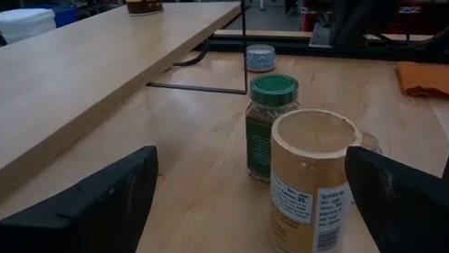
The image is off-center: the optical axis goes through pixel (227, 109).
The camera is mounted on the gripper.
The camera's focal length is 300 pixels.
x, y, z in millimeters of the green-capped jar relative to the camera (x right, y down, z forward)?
(44, -21, 275)

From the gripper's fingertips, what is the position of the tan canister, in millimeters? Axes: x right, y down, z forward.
(54, -2, 105)

